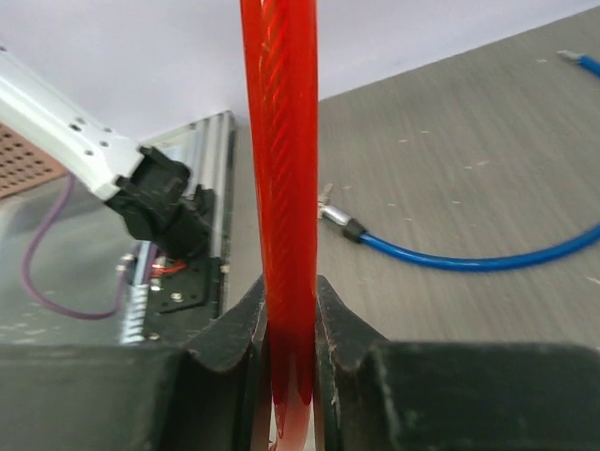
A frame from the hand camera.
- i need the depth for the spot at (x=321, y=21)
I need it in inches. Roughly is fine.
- 25 inches
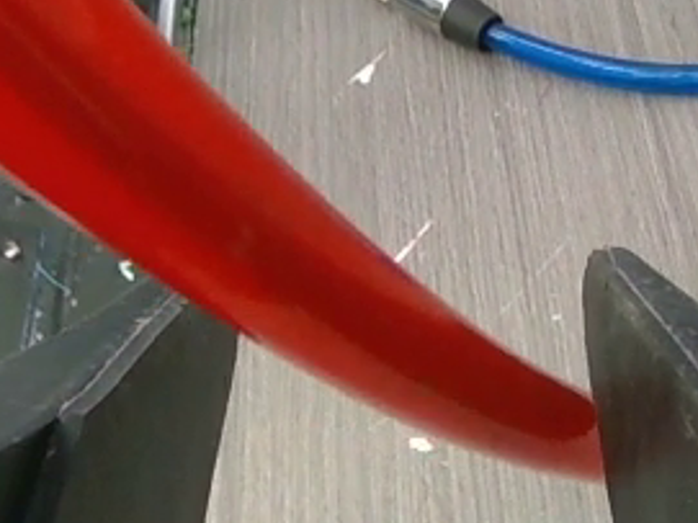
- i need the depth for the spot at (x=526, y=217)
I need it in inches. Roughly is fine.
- 17 inches
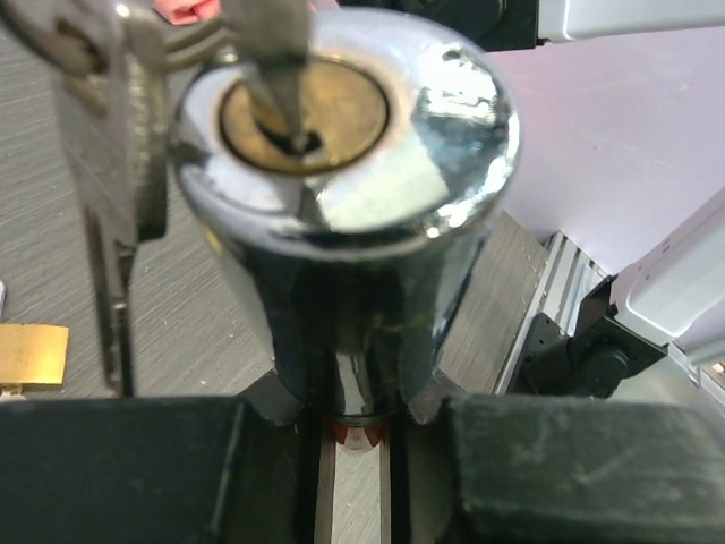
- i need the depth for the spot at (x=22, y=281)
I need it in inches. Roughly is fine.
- 12 inches
